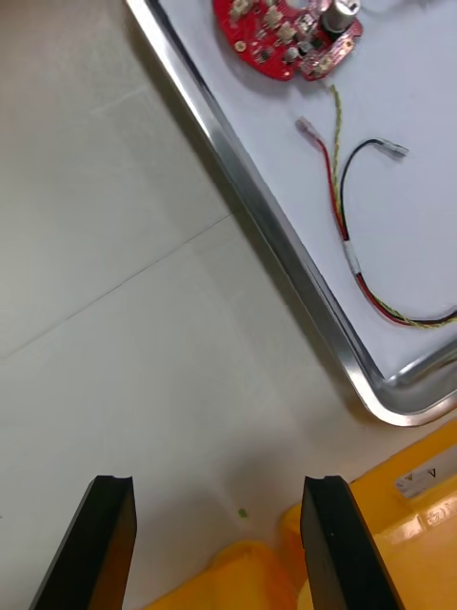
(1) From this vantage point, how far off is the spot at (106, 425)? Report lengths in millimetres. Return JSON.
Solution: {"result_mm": 259}
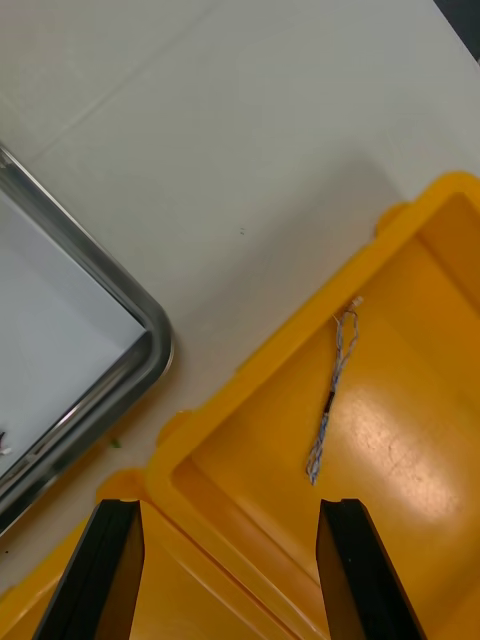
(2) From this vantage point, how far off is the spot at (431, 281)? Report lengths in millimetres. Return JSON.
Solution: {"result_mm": 342}
